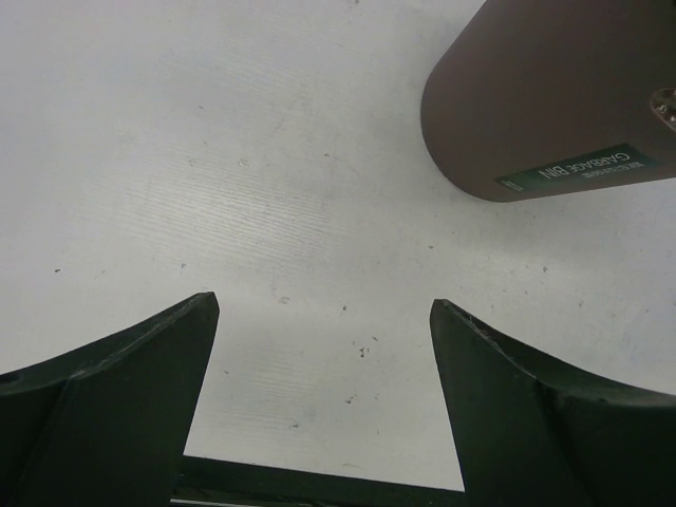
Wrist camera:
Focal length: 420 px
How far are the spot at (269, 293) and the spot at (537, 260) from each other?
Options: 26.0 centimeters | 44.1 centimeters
26.0 centimeters
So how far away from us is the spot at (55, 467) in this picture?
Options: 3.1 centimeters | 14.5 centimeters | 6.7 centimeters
6.7 centimeters
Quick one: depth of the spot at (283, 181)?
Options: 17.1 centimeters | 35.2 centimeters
35.2 centimeters
